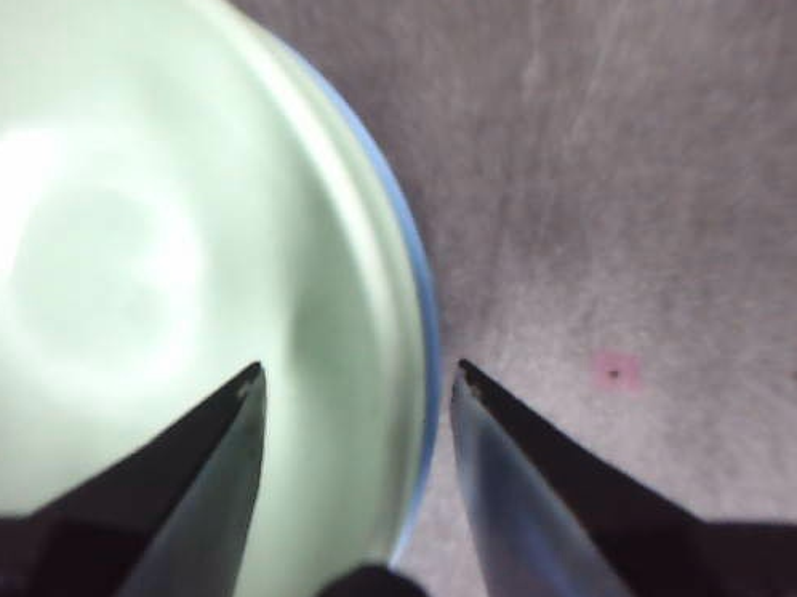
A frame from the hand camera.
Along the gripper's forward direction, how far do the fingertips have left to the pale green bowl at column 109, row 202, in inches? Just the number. 2.2
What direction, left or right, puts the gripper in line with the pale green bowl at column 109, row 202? left
